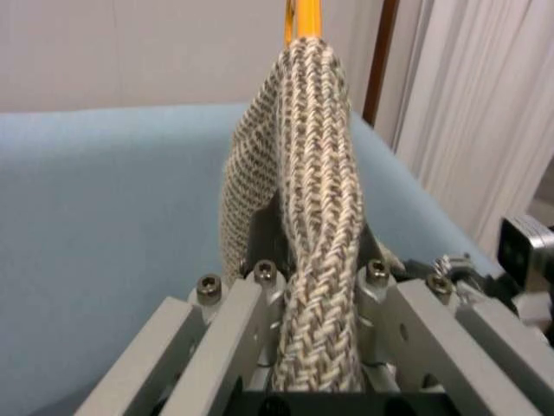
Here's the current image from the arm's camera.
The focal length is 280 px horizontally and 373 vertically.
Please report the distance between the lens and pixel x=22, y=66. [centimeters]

47.1

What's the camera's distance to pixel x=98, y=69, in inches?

21.4

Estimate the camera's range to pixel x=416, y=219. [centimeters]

71.0

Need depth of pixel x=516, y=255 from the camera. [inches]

10.7

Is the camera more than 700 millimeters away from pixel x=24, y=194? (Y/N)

N

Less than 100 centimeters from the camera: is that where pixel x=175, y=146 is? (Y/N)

Y

